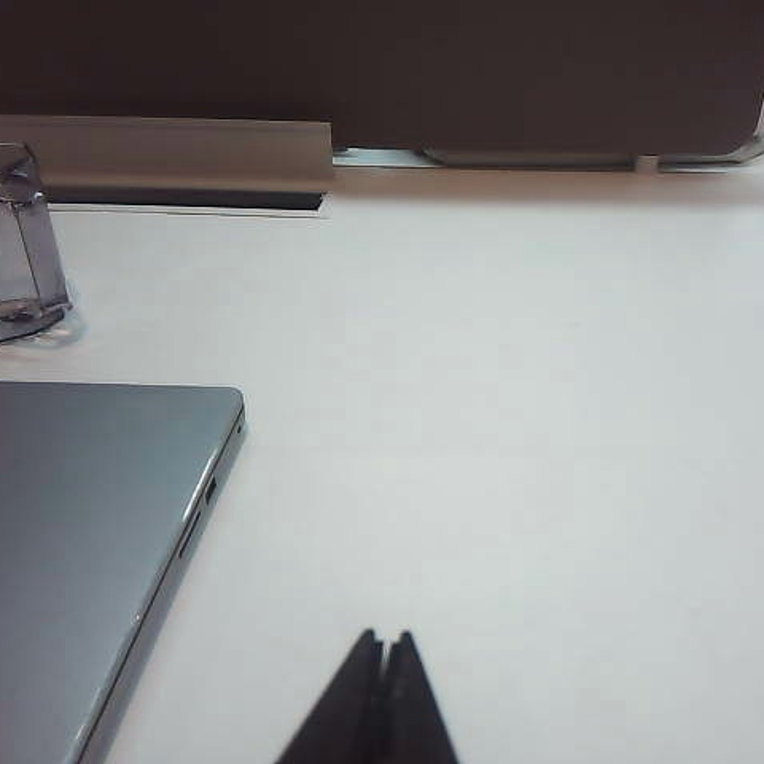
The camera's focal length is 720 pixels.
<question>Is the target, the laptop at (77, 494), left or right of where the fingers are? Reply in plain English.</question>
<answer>With respect to the fingers, the laptop at (77, 494) is located on the left.</answer>
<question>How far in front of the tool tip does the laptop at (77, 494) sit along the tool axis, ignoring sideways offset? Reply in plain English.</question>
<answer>The forward offset of the laptop at (77, 494) from the gripper's fingertips along the gripper's axis is 162 mm.</answer>
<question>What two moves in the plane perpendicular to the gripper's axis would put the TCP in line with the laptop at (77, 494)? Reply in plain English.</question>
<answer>In the tool frame, pointing the fingers straight at the laptop at (77, 494) calls for a shift of 148 mm left and 112 mm down.</answer>
